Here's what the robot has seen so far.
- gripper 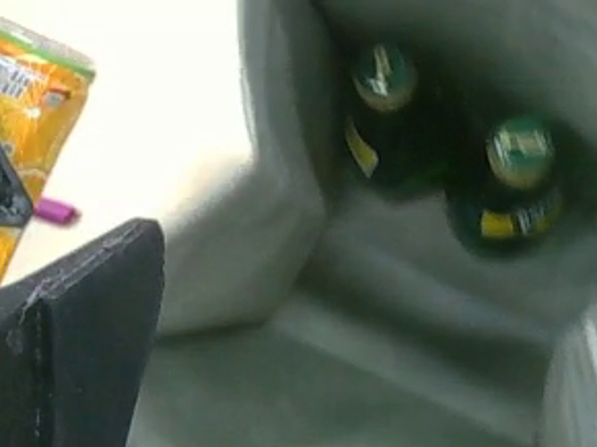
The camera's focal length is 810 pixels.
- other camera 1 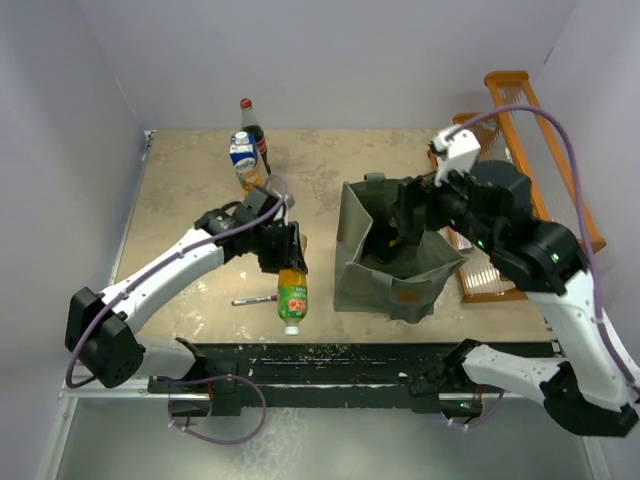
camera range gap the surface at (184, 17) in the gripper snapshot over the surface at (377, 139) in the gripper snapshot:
17.3 cm
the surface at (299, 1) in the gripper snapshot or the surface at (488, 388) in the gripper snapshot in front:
the surface at (299, 1) in the gripper snapshot
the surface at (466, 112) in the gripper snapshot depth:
40.9 cm
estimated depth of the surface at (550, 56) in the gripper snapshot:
30.7 cm
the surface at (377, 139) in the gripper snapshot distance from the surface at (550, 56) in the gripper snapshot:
12.1 cm
